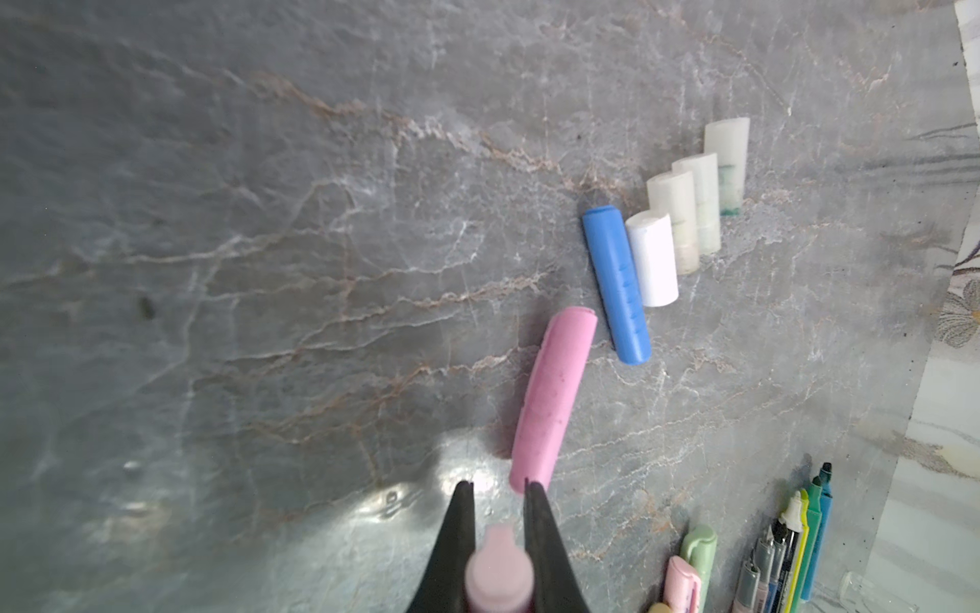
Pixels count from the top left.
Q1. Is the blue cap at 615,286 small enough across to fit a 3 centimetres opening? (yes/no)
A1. yes

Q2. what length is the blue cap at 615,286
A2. about 5.8 centimetres

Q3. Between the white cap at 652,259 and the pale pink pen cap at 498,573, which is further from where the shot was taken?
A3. the white cap

